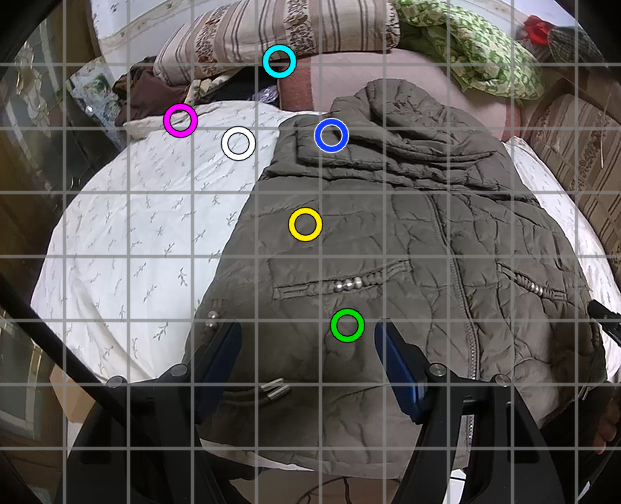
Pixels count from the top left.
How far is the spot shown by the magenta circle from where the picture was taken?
Approximately 22.8 inches
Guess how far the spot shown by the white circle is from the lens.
Approximately 18.5 inches
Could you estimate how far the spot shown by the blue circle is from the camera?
Approximately 12.7 inches
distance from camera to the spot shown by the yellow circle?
Approximately 10.7 inches
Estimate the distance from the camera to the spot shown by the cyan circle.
Approximately 21.4 inches
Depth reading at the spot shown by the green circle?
Approximately 7.8 inches
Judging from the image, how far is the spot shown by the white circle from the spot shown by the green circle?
Approximately 18.0 inches
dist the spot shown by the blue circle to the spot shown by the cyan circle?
Approximately 19.4 inches
